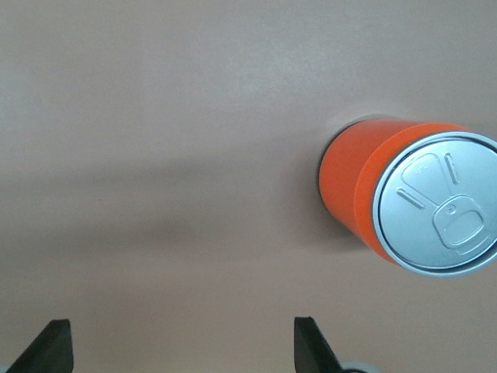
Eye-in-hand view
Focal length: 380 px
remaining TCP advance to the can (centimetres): 24.3
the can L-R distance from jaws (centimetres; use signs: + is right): 24.6
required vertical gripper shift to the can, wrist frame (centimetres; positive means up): 2.5
